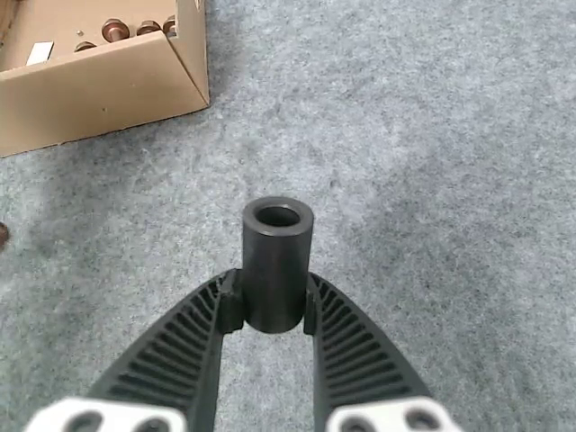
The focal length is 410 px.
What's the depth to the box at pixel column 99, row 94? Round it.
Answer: 26 cm or so.
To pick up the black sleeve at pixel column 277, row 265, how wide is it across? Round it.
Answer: About 2 cm across.
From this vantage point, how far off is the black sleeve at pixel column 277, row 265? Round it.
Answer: Roughly 11 cm.
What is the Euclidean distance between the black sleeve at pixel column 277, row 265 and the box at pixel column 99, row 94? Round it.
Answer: Straight line: 21 cm.
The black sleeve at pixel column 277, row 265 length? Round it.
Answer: It measures roughly 4 cm.
